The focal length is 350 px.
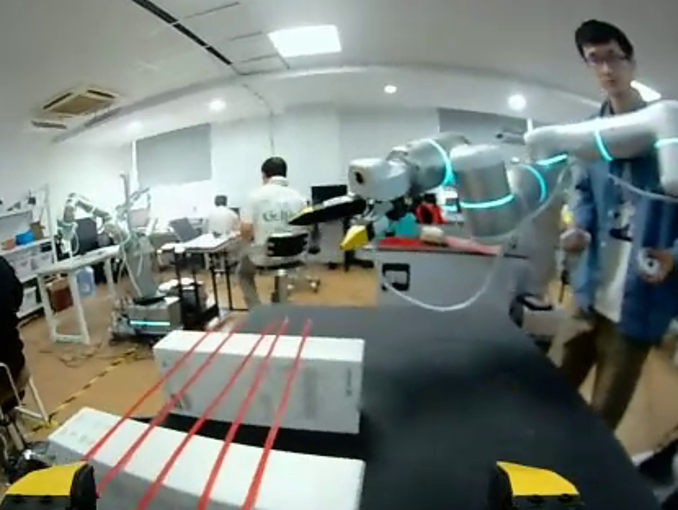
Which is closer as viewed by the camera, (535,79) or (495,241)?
(495,241)

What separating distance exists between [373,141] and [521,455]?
5.192m

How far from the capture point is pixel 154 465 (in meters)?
0.194

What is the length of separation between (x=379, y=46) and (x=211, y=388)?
3.629 metres

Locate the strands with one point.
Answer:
[224, 442]

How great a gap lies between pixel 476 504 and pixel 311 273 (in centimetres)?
453.1

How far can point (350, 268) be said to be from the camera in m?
5.041

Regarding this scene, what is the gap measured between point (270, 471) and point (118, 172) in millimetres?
6684

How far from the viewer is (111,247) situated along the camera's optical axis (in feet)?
9.492

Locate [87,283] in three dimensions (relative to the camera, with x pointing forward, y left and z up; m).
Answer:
(4.235, 3.774, -0.272)

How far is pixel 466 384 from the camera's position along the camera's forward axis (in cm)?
51.5

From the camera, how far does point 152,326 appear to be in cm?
243.9

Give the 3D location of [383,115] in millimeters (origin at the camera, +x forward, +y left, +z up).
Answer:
(5022, -714, 2170)

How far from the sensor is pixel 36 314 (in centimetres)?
326.5

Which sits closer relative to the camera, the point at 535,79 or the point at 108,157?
the point at 535,79

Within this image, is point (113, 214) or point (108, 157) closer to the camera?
point (113, 214)

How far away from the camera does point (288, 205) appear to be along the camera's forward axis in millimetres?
2354

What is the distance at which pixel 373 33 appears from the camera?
110.21 inches
